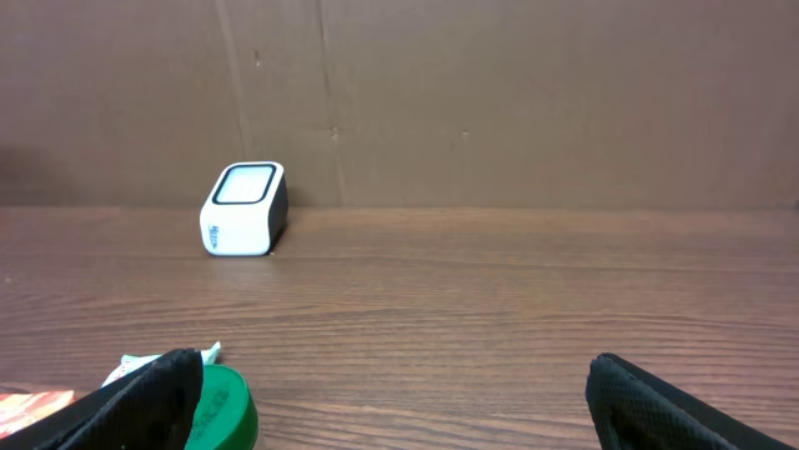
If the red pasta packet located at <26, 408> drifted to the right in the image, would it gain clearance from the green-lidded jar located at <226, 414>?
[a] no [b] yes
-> a
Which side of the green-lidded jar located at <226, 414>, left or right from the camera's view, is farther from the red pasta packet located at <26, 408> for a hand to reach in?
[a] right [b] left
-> a
